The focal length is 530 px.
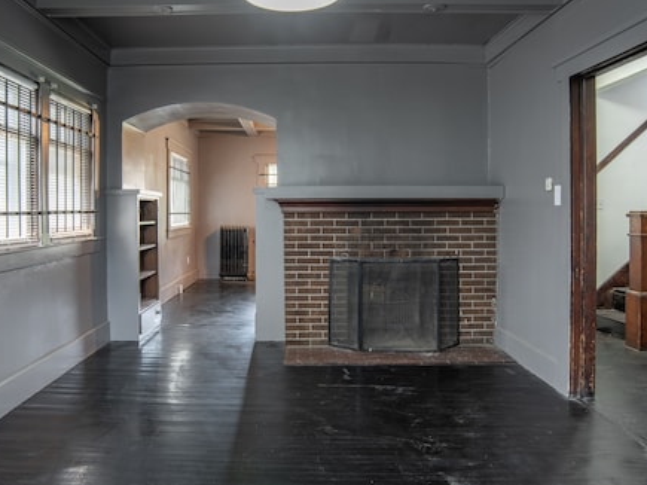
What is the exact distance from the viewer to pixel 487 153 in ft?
16.7

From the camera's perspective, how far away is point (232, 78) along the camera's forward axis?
4930 mm

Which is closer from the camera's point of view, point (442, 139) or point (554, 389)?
point (554, 389)

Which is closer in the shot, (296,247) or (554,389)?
(554,389)

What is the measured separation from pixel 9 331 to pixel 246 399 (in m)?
1.56

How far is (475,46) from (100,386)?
14.1 ft

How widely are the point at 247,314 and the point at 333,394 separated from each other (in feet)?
9.66

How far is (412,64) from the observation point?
499 cm

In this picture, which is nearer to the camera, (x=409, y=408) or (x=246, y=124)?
(x=409, y=408)

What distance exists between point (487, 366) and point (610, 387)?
853 millimetres

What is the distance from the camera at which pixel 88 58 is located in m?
4.42

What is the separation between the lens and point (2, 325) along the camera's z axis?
3.14 metres

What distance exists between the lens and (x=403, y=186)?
476 cm

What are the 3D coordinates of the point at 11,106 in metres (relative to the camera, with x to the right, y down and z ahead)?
(-1.99, -0.87, 3.24)

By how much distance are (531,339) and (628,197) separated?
3.02 m

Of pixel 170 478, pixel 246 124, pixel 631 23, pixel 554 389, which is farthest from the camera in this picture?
pixel 246 124

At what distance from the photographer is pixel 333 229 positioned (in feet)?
16.0

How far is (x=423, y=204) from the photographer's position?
191 inches

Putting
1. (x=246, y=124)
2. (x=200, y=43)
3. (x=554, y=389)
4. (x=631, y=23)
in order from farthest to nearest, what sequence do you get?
(x=246, y=124), (x=200, y=43), (x=554, y=389), (x=631, y=23)

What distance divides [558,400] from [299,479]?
1993 millimetres

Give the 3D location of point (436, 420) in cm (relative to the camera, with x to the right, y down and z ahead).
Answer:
(67, 106, 325)

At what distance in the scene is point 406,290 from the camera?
4.85 m

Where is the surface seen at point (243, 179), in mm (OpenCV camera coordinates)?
(-1596, -1252, 10360)
